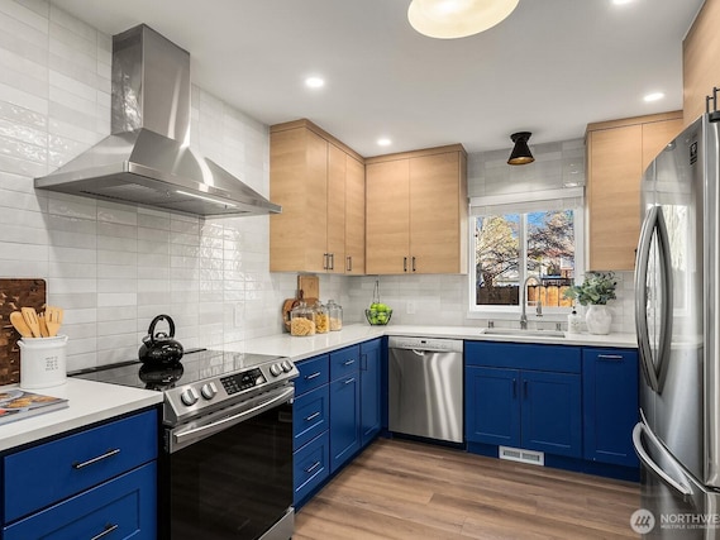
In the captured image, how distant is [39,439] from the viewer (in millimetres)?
1235

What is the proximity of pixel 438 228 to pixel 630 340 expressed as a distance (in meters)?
1.68

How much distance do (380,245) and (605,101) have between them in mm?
2075

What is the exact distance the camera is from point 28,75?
1.85 m

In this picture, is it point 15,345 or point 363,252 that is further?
point 363,252

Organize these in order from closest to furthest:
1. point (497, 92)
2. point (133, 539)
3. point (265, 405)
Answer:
1. point (133, 539)
2. point (265, 405)
3. point (497, 92)

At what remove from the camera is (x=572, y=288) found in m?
3.65

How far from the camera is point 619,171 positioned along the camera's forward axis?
3.35 metres

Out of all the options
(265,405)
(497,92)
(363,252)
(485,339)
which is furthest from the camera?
(363,252)

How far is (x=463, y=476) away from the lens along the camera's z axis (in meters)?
3.09

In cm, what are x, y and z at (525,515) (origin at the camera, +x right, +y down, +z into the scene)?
(94, 140, 258)

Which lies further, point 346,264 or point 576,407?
point 346,264

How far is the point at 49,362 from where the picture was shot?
169cm

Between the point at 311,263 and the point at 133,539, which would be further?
the point at 311,263

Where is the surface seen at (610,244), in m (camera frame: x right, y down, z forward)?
(1.86, -0.19, 3.38)

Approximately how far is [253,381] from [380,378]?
5.86 ft

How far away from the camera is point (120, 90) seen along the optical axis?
85.9 inches

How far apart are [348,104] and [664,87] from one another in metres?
1.97

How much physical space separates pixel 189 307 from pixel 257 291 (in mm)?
675

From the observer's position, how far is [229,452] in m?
1.90

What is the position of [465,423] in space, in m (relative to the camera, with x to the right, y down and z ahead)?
(0.81, 1.19, 3.48)

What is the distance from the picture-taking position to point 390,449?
3.54 meters

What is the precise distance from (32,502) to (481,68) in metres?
2.76
